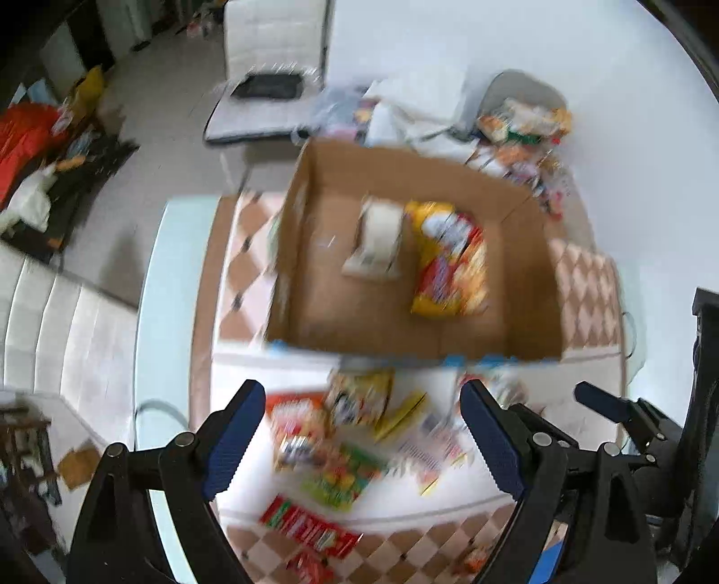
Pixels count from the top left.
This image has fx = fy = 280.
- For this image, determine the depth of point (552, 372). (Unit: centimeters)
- 36.3 centimeters
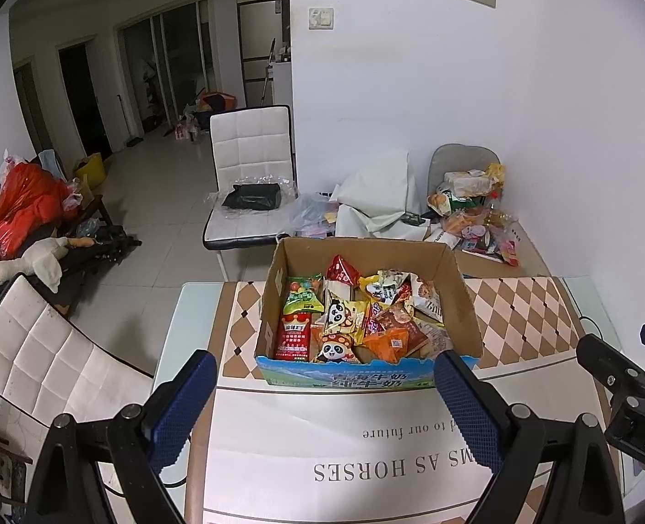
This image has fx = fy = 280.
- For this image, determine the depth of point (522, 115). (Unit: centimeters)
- 84.7 centimeters
